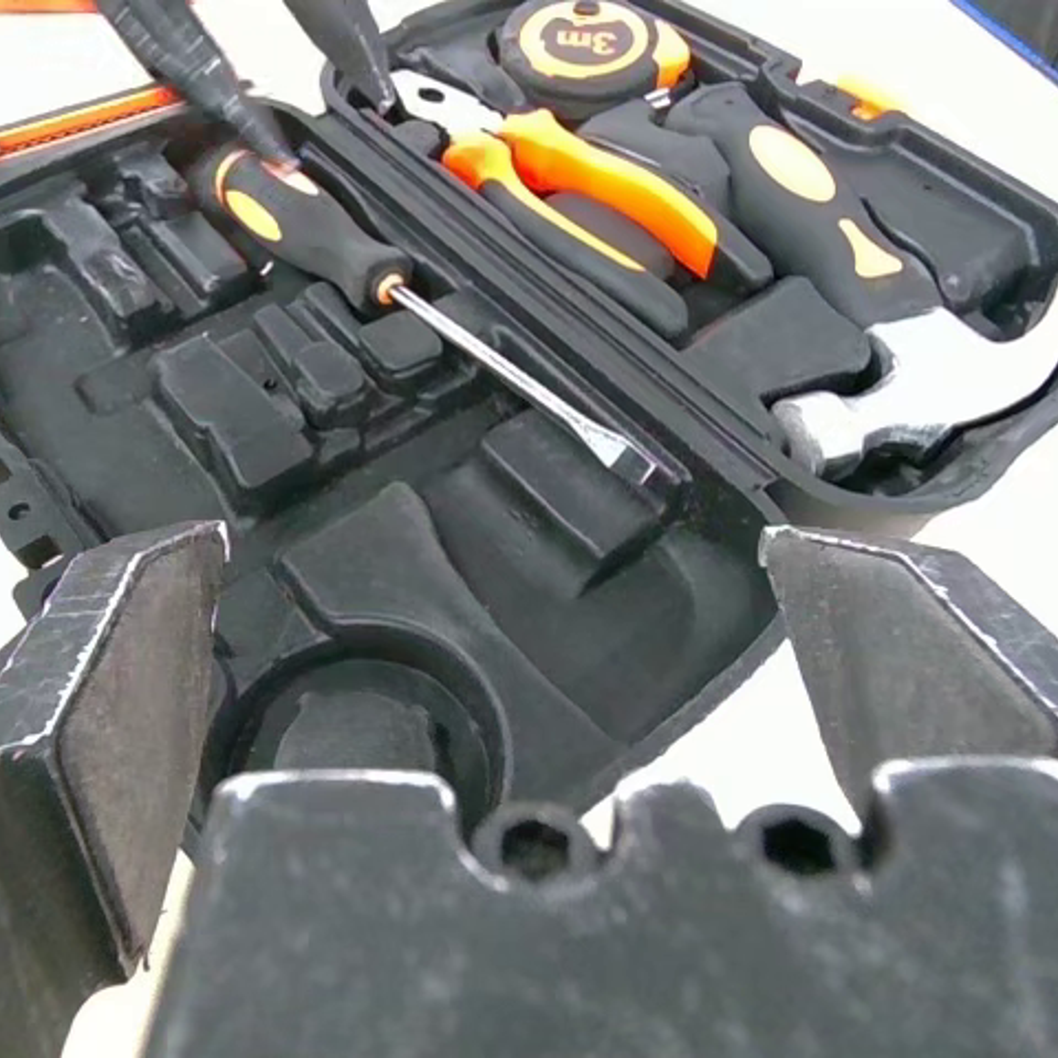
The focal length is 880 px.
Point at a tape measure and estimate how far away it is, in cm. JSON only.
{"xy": [578, 56], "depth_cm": 29.6}
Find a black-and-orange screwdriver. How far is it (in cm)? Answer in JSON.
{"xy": [281, 208], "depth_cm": 25.8}
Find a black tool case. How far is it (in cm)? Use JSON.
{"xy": [452, 600], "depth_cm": 18.4}
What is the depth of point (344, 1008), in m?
0.04
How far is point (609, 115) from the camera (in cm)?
28.3
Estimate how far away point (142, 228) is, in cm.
27.4
